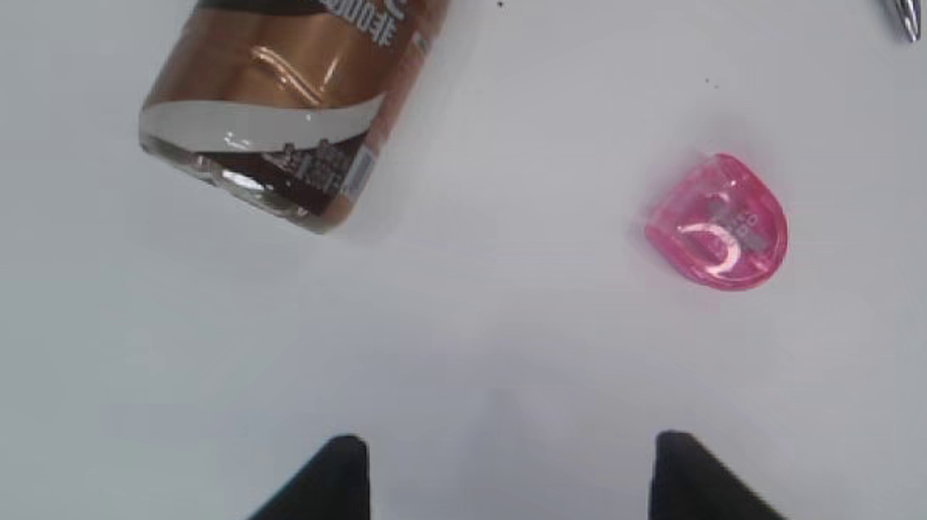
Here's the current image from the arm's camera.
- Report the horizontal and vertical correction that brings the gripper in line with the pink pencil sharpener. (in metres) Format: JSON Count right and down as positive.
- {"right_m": 0.066, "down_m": -0.005}
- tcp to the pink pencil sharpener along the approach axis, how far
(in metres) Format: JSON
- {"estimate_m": 0.132}
